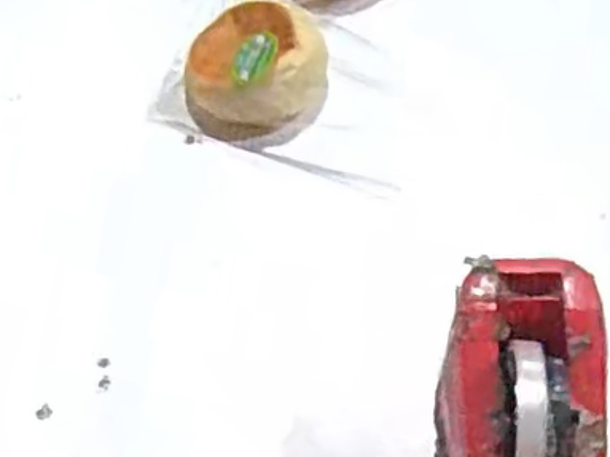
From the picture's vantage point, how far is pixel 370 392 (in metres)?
0.529

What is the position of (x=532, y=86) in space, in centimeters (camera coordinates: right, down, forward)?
(15.7, -9.7, 66.1)

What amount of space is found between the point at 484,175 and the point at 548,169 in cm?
4.4

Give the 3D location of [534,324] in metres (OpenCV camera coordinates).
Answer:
(0.107, 0.045, 0.436)

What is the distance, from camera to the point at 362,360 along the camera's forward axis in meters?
0.542

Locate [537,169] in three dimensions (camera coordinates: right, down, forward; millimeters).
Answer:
(153, -38, 625)

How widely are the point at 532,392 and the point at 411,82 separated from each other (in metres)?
0.304

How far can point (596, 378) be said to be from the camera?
0.435 meters

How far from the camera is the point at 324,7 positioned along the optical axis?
673 mm

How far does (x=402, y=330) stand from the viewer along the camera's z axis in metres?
0.549

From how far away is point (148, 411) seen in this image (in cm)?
53.4

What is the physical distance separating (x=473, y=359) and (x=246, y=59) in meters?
0.257

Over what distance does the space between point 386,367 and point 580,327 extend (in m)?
0.133

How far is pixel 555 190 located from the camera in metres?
0.616

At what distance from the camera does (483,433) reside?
43.5cm

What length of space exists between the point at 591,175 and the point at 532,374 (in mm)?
253

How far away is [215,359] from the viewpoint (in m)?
0.550

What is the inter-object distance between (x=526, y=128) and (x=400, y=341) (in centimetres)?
19.0
